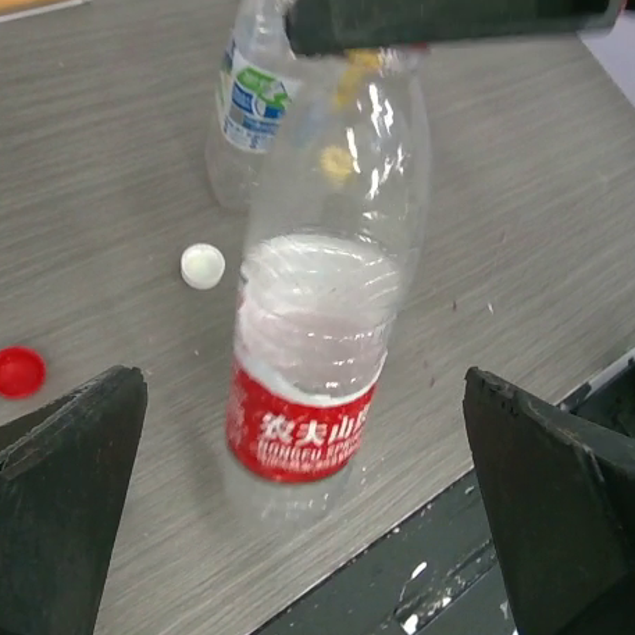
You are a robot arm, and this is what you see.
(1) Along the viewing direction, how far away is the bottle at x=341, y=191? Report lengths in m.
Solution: roughly 0.169 m
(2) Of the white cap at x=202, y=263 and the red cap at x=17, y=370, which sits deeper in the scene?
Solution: the white cap
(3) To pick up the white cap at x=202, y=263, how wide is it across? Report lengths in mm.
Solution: roughly 30 mm
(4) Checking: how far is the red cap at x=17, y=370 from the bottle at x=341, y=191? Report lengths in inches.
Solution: roughly 10.5 in
